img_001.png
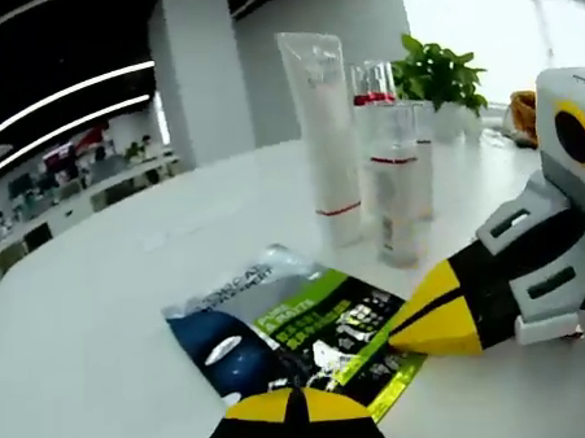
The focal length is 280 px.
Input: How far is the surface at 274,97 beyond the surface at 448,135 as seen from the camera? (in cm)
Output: Approx. 249.4 cm.
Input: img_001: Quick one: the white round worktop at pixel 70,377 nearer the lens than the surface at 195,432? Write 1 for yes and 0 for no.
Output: 0
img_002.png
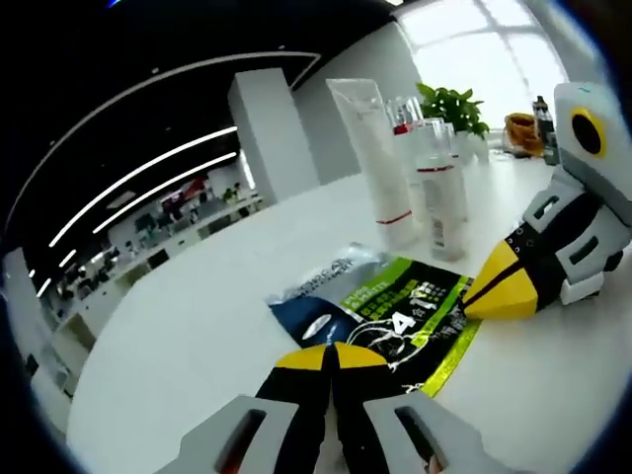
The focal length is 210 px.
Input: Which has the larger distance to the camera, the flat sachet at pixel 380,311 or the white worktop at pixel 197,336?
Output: The white worktop.
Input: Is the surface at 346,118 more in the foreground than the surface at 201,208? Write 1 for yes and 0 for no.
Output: 1
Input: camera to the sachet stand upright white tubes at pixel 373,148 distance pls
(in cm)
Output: Approx. 18.3 cm.
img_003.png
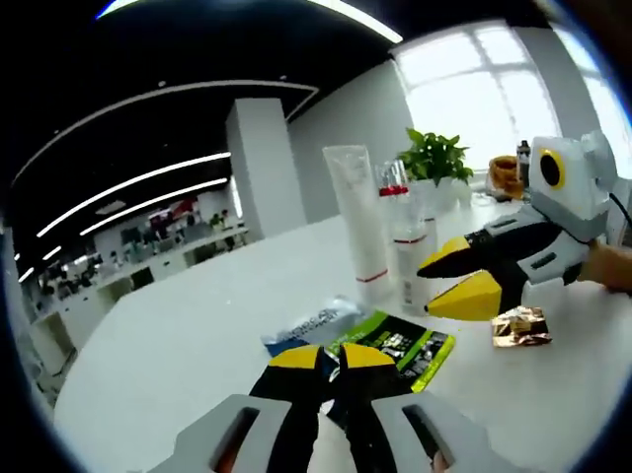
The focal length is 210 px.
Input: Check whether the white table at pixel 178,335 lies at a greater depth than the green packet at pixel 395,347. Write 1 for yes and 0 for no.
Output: 1
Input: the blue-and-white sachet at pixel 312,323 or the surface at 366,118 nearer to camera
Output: The blue-and-white sachet at pixel 312,323.
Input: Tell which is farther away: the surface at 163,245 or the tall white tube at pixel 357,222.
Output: The surface at 163,245.
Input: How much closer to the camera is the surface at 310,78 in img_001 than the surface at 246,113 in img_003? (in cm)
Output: 208.7 cm.
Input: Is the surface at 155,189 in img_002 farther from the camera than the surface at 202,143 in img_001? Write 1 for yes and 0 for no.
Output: 1
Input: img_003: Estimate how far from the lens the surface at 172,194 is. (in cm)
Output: Approx. 380.3 cm.
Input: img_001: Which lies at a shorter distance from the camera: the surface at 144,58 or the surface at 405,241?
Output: The surface at 405,241.
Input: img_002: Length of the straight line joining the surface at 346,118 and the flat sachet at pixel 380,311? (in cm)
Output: Approx. 17.4 cm.
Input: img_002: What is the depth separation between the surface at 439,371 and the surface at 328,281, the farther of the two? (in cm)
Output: Approx. 11.4 cm.
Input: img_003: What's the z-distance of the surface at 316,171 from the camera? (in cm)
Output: Approx. 334.2 cm.
